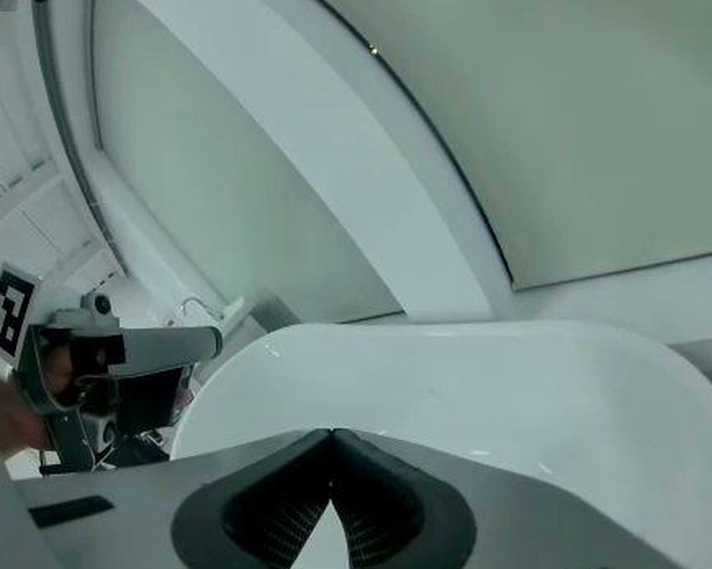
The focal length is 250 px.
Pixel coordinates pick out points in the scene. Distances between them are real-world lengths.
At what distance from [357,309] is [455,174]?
659mm

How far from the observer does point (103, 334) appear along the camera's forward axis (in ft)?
0.376

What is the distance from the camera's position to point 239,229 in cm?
106.9

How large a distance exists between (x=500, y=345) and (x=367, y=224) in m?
0.362

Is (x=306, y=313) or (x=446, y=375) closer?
(x=446, y=375)

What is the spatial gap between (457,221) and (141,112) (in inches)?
57.68

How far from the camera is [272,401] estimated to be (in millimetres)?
882

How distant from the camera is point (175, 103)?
2.343 ft

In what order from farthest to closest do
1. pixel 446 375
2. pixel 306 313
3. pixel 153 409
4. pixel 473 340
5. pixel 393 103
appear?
pixel 306 313, pixel 446 375, pixel 473 340, pixel 393 103, pixel 153 409

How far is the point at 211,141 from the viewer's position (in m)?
0.780

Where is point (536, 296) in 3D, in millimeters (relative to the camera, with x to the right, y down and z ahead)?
(472, 23, 582)

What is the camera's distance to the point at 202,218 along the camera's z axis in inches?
46.32

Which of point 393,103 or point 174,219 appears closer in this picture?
point 393,103

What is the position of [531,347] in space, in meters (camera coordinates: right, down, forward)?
(0.332, 0.111, 0.411)

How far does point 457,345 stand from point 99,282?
596.5 centimetres

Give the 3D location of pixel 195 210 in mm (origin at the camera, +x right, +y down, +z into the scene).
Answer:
(-854, -423, 1158)

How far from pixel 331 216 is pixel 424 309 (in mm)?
409

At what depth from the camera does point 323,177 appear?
0.480 meters

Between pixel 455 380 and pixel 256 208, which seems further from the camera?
pixel 256 208

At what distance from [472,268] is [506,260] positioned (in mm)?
207

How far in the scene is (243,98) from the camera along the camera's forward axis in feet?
1.393

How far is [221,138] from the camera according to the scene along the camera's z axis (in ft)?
2.458

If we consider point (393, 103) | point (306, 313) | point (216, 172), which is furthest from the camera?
point (306, 313)
